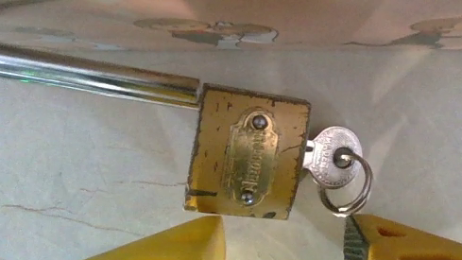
**Question:** Pushing the key at (330, 150) from its right side in the image, would it travel toward the edge or the middle of the photo?
**Answer:** the middle

**Question:** If image x increased to the left instead, would the x of the padlock at (246, 151) minus the x of the key at (330, 150) be negative or positive?
**Answer:** positive

